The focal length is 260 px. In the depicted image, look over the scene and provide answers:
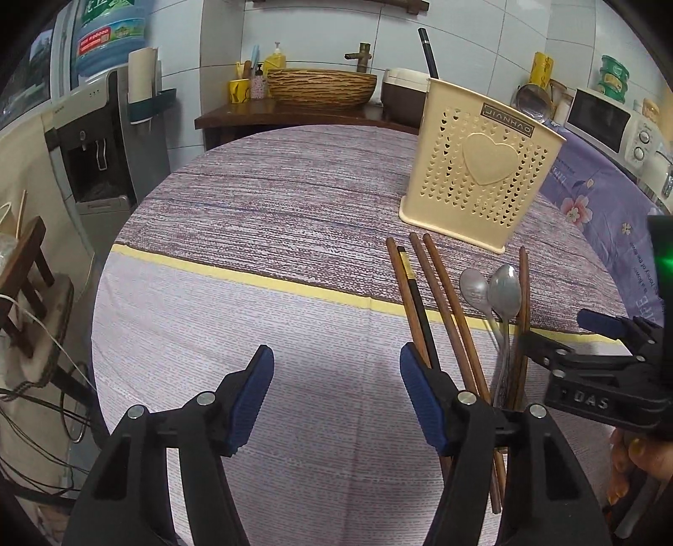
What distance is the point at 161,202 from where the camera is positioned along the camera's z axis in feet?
0.824

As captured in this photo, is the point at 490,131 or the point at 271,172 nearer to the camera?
the point at 490,131

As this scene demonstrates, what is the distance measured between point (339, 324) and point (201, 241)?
0.492 feet

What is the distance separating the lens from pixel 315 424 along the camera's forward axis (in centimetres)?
12.6

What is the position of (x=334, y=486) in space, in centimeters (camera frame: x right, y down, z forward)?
(-0.1, 10.6, 10.2)

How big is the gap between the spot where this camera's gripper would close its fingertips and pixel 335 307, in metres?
0.054

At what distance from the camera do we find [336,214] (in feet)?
0.857

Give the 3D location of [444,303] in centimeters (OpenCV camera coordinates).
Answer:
(8.4, 1.7, 19.0)

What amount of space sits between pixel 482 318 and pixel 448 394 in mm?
143

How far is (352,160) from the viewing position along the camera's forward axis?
374 millimetres

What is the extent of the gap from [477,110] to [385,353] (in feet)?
0.692

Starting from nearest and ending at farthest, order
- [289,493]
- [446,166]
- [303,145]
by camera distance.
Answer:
[289,493]
[446,166]
[303,145]

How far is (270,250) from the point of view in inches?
8.45

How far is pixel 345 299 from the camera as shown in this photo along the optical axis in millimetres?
188

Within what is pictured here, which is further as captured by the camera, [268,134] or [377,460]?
[268,134]

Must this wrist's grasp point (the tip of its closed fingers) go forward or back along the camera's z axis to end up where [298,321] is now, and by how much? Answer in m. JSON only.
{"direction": "forward", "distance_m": 0.041}

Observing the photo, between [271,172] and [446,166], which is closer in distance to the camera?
[446,166]

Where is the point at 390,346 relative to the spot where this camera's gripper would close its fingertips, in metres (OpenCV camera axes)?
(0.035, 0.008, 0.035)

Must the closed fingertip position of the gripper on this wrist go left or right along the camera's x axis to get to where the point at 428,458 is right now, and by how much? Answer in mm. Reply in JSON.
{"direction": "right", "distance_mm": 52}

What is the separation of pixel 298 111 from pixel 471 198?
66.6cm

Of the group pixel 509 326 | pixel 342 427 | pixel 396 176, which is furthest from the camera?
pixel 396 176

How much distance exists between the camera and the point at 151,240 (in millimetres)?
209

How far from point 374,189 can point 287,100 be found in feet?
2.033

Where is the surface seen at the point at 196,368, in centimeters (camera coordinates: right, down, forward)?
(-8.8, 5.4, 13.7)

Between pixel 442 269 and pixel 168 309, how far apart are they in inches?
8.98

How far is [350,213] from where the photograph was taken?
26.5 centimetres

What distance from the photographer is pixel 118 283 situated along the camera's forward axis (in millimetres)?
169
